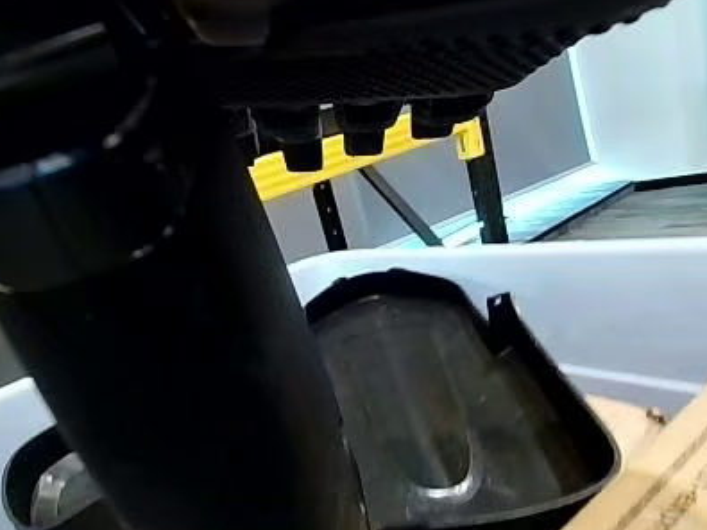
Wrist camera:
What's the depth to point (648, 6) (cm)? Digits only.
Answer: 5.6
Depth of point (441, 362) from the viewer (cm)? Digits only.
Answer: 33.8
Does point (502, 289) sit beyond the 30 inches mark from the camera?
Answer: No.
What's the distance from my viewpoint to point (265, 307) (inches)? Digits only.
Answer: 2.4
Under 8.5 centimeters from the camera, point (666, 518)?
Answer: No.
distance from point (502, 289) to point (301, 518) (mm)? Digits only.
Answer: 334
